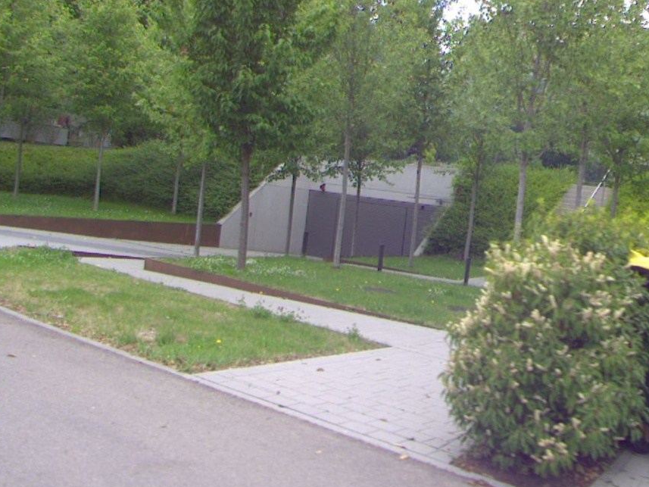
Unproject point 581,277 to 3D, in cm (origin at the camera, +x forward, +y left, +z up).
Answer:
(371, -133, -17)

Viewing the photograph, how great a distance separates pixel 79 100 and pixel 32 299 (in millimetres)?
15117

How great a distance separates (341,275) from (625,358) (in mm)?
10152

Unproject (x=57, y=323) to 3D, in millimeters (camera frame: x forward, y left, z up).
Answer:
(7548, 2434, -717)

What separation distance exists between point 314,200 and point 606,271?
81.9 feet

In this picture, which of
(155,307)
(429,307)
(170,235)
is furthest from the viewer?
(170,235)

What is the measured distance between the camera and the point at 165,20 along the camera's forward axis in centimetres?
1219

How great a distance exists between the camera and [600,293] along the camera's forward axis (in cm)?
387

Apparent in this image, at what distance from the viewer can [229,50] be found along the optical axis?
11.6 m

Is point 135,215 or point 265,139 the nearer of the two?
point 265,139

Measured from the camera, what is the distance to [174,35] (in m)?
12.4

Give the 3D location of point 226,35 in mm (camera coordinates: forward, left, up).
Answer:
(11520, 1413, 2979)

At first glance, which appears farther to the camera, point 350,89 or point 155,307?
point 350,89

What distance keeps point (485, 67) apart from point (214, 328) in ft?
15.7

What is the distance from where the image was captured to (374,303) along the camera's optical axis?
1056cm

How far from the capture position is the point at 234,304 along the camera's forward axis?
32.5 feet

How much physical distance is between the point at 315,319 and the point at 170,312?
64.9 inches

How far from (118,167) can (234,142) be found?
19.5 metres

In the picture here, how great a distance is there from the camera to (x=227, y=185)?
26.6 meters

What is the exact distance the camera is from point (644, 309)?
4.33 m

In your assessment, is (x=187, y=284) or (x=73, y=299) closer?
(x=73, y=299)

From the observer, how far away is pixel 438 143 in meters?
17.1

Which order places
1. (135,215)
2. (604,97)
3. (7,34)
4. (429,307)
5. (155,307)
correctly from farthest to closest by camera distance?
1. (135,215)
2. (7,34)
3. (604,97)
4. (429,307)
5. (155,307)
